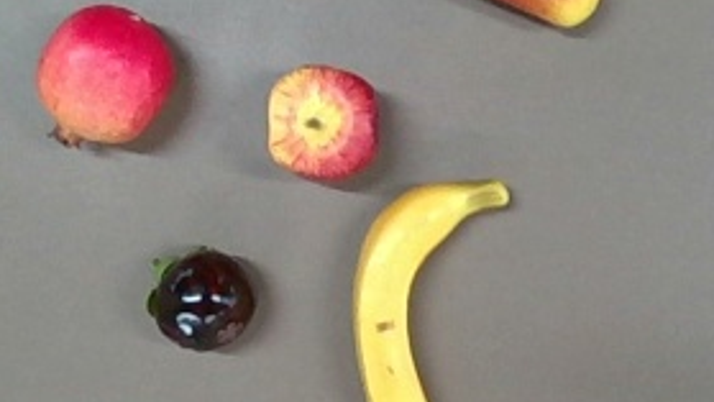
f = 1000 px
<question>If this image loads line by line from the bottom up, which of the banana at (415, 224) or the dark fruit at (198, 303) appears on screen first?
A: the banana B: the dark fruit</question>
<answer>B</answer>
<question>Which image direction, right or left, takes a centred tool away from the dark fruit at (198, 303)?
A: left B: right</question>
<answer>B</answer>
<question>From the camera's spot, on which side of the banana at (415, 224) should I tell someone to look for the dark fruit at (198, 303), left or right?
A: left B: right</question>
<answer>A</answer>
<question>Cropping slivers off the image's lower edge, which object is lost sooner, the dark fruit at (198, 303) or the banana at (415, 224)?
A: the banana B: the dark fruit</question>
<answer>B</answer>
